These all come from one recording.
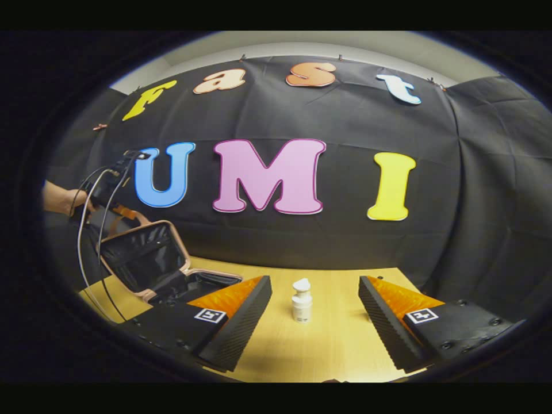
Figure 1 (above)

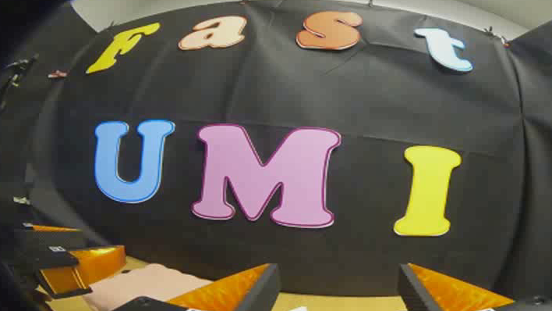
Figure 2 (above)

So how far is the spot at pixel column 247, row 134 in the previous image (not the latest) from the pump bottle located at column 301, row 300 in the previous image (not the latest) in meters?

I get 0.570 m.

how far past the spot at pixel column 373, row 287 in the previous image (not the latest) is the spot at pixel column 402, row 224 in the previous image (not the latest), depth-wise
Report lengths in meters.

About 0.417 m further away.

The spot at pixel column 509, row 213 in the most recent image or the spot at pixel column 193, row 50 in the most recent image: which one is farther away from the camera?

The spot at pixel column 193, row 50 in the most recent image is deeper.

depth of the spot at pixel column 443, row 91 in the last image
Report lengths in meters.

Somewhere near 0.515 m.

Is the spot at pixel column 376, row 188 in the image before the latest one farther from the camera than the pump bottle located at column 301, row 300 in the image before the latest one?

yes

